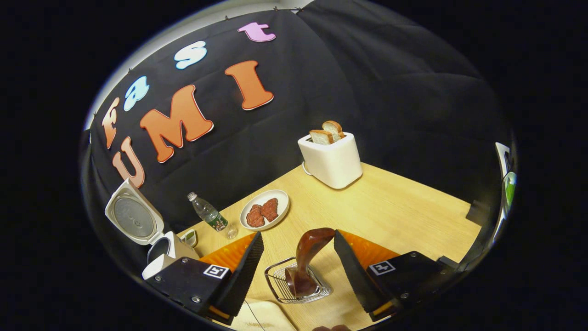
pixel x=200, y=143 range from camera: 57.4 cm
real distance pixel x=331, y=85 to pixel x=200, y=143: 76.3 cm
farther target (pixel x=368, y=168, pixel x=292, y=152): Pixel x=292, y=152
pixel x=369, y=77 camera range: 56.1 cm
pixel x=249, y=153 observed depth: 68.2 cm
